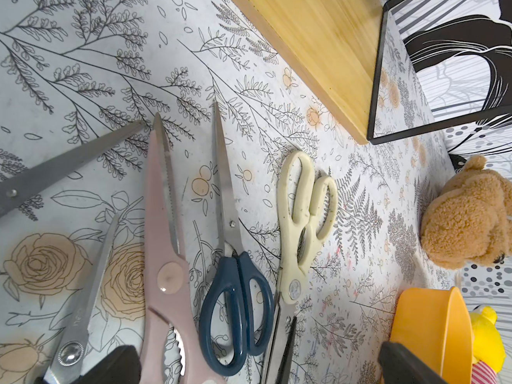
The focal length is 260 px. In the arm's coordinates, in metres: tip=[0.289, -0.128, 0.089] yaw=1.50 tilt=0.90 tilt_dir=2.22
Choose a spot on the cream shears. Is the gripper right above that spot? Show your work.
Cream shears: pixel (299, 230)
Going straight down, the gripper lands at: (167, 310)
Gap right in the image ≈ 0.115 m
Gap up in the image ≈ 0.040 m
Image right, in the arm's axes = (cos(yaw), sin(yaw)) = (cos(1.50), sin(1.50)) = (0.071, 0.997)
Image up, in the arm's axes = (-sin(yaw), cos(yaw)) = (-0.997, 0.071)
Move = gap right · image right + gap up · image up = 0.115 · (0.071, 0.997) + 0.040 · (-0.997, 0.071) = (-0.032, 0.117) m
Target = tip + move = (0.289, -0.128) + (-0.032, 0.117) = (0.257, -0.011) m
Distance to move = √((-0.032)² + 0.117²) = 0.121 m
Lined up (within 0.02 m)? 0.121 ≥ 0.02, so no
